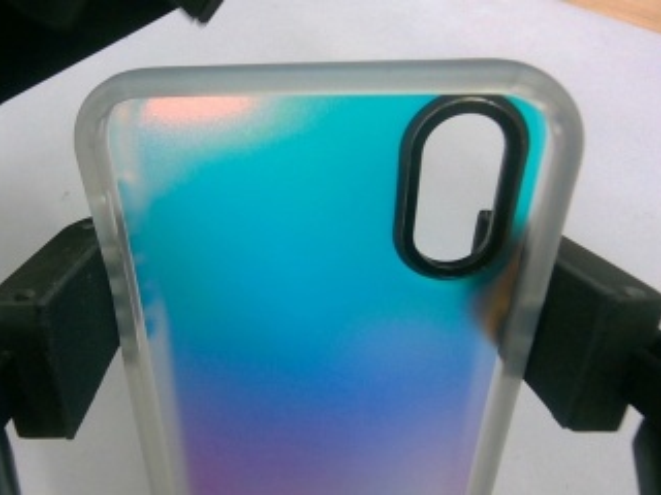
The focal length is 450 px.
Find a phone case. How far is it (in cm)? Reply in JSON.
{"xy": [308, 337], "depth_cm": 7.9}
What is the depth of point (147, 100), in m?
0.065
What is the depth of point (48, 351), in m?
0.064
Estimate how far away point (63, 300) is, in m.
0.066
